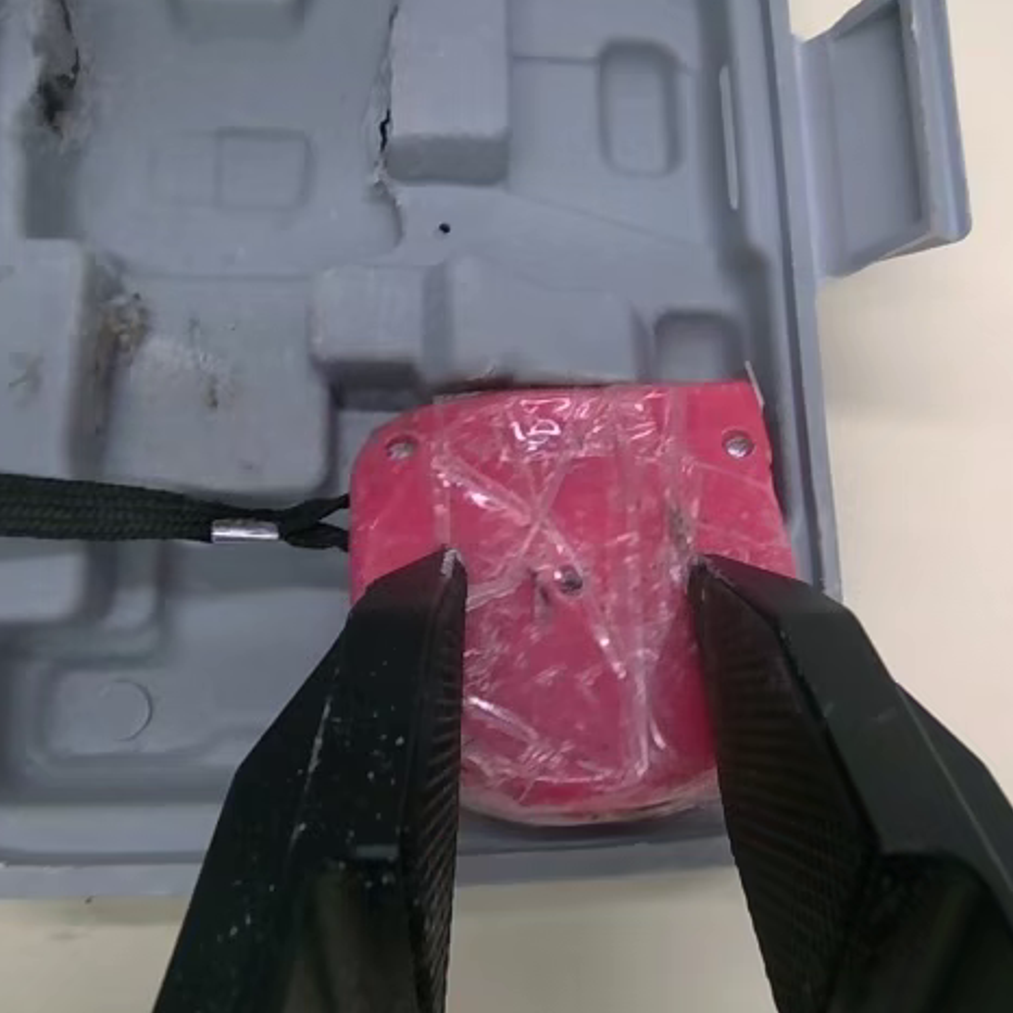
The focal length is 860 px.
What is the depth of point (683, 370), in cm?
13.5
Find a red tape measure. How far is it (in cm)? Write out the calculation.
Pixel: (568, 498)
Edges: (559, 387), (591, 822)
Apparent size = √((591 - 559)² + (822 - 387)²) = 436 px
Real size ≈ 5.6 cm
Distance from the camera = focal length · real size / apparent size = 860 · 5.6 / 436 = 11.0 cm
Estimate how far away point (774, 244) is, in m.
0.133
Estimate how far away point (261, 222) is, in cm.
13.2
